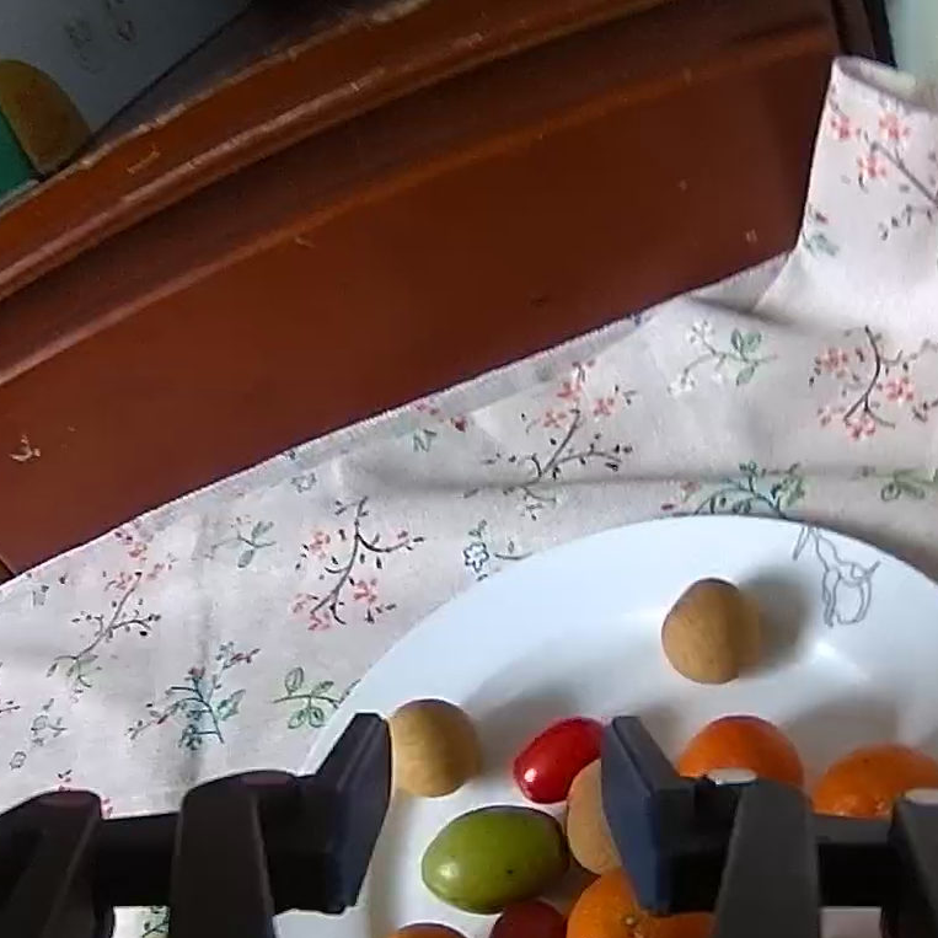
**Question:** If you nudge a selection box from the tan fruit at (x=711, y=636) to the green fruit at (x=492, y=857) on this image using arrow keys, do you press left or right?
a: right b: left
**Answer:** b

**Question:** Seen by the camera, which item is not farther left, the tan fruit at (x=711, y=636) or the green fruit at (x=492, y=857)?
a: the green fruit b: the tan fruit
**Answer:** b

**Question:** If the screen darkens row by row starting at the top, which of the green fruit at (x=492, y=857) or the tan fruit at (x=711, y=636) goes dark first?
a: the green fruit b: the tan fruit
**Answer:** b

